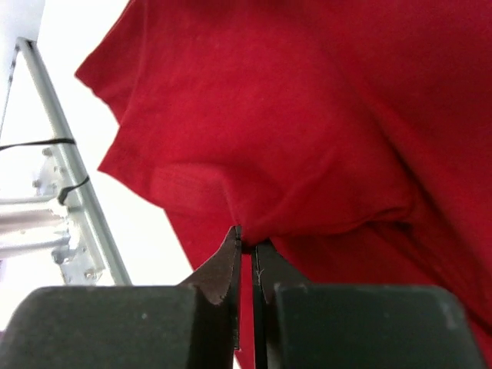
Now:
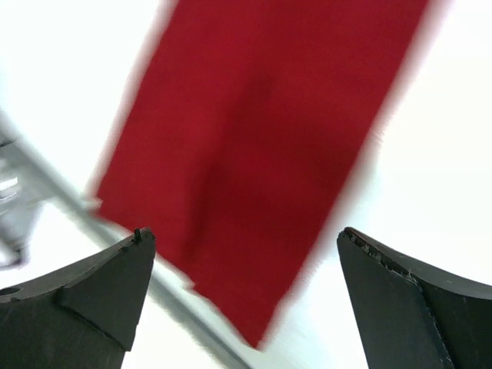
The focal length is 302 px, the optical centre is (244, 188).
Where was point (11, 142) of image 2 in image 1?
[81, 183]
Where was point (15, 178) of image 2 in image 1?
[76, 231]
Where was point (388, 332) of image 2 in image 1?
on the gripper
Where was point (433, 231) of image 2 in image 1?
out of view
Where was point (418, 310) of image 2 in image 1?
on the gripper
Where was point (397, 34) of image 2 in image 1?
out of view
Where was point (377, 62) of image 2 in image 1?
out of view
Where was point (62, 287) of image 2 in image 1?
on the gripper
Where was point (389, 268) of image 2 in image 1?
on the gripper
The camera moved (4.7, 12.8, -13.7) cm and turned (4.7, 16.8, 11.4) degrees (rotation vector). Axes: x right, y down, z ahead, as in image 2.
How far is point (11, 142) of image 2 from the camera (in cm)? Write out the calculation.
Match in image 1: (81, 183)
Lens distortion: small
Without the rotation = (81, 183) rotated by (-4.7, -16.8, -11.4) degrees = (-55, 261)
Shift in y = 261 - 142 = 119 px
Pixels from centre = 261 - 188 = 73 px
Depth = (focal length · move down - pixels from centre · move ahead) / shift = (302 · 12.8 - 73 · (-13.7)) / 119 = (3865.6 - (-1000.1)) / 119 = 4865.7 / 119 = 40.9 cm
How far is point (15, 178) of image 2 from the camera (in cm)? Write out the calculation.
Match in image 1: (76, 231)
Lens distortion: small
Without the rotation = (76, 231) rotated by (-4.7, -16.8, -11.4) degrees = (-53, 323)
Shift in y = 323 - 178 = 145 px
Pixels from centre = 323 - 188 = 135 px
Depth = (focal length · move down - pixels from centre · move ahead) / shift = (302 · 12.8 - 135 · (-13.7)) / 145 = (3865.6 - (-1849.5)) / 145 = 5715.1 / 145 = 39.4 cm
